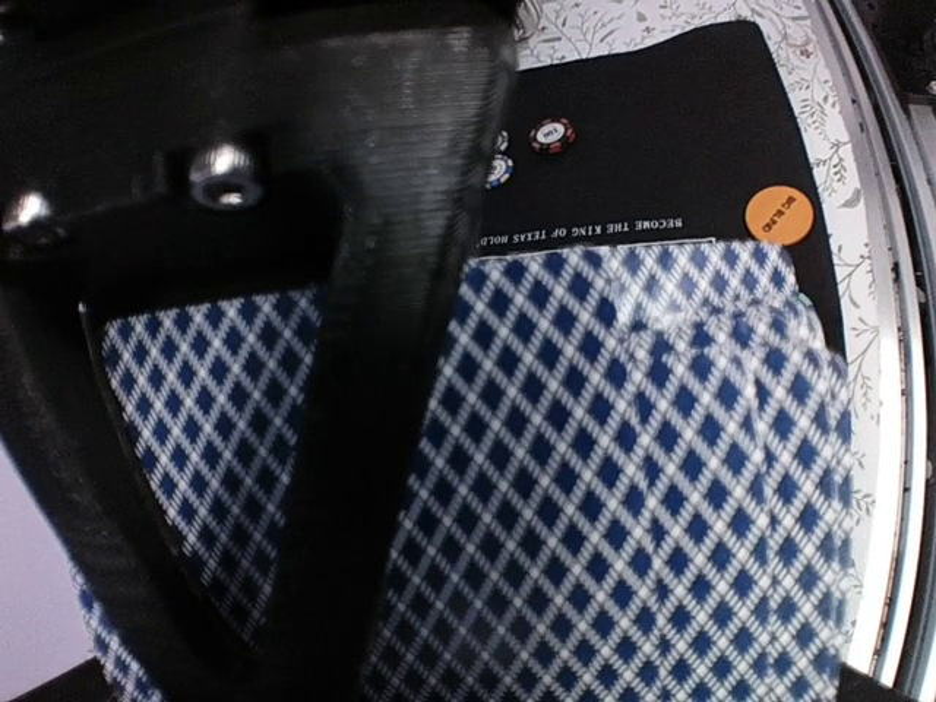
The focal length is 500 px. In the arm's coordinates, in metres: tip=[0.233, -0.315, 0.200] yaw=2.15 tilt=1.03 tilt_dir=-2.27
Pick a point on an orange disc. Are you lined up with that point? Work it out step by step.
Orange disc: pixel (778, 215)
Where the gripper would land if it went straight down: (465, 596)
Offset right in the image ≈ 0.148 m
Offset up in the image ≈ 0.213 m
Image right, in the arm's axes = (cos(yaw), sin(yaw)) = (cos(2.15), sin(2.15)) = (-0.547, 0.837)
Image up, in the arm's axes = (-sin(yaw), cos(yaw)) = (-0.837, -0.547)
Move = offset right · image right + offset up · image up = 0.148 · (-0.547, 0.837) + 0.213 · (-0.837, -0.547) = (-0.259, 0.007) m
Goal = tip + move = (0.233, -0.315) + (-0.259, 0.007) = (-0.026, -0.308) m
Length of the move = √((-0.259)² + 0.007²) = 0.259 m
Lined up (within 0.02 m)? 0.259 ≥ 0.02, so no
